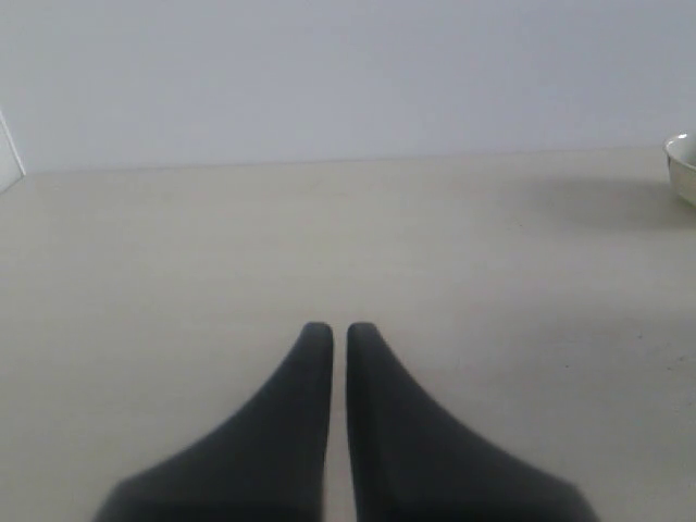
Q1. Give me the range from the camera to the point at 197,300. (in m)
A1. 0.450 m

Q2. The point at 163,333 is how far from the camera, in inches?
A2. 16.4 in

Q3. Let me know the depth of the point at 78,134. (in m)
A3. 0.669 m

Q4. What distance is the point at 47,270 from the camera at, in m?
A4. 0.508 m

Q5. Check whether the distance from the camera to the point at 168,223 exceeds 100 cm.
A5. No

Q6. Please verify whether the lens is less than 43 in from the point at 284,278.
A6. Yes

